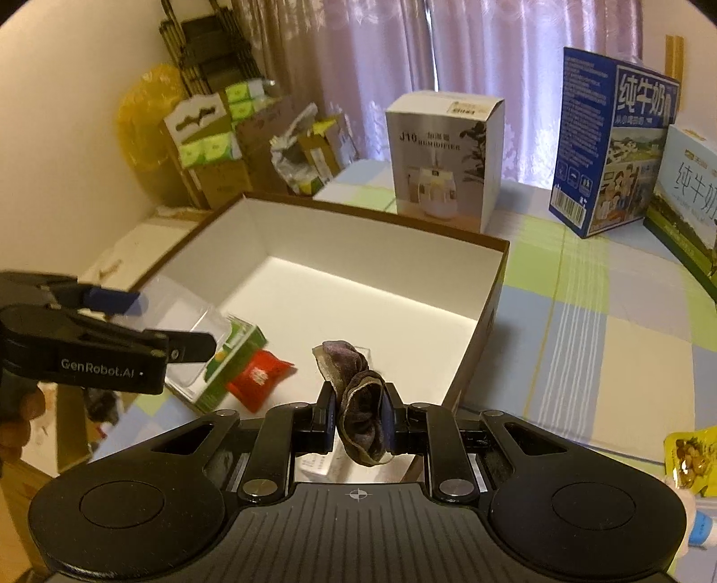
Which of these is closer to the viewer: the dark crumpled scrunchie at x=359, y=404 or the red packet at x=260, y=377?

The dark crumpled scrunchie

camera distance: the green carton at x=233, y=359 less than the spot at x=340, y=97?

Yes

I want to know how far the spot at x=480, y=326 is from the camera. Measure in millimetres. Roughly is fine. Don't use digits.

Two hundred sixteen millimetres

